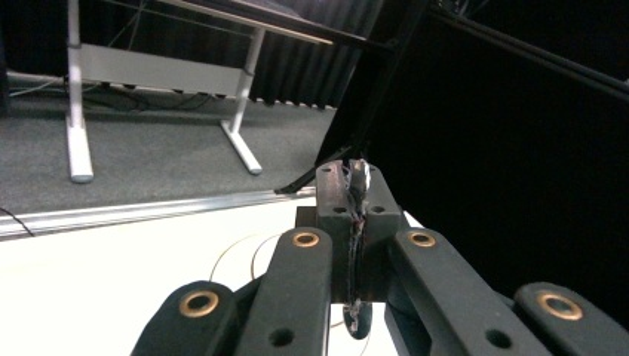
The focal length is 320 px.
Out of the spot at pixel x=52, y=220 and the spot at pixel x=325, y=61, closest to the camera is the spot at pixel x=52, y=220.
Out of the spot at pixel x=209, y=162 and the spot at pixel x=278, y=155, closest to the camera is the spot at pixel x=209, y=162.
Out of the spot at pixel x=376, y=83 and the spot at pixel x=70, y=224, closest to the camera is the spot at pixel x=70, y=224.
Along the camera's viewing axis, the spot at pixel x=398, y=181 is 1.41 meters out.
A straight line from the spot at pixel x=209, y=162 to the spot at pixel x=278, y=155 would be 0.43 meters long.
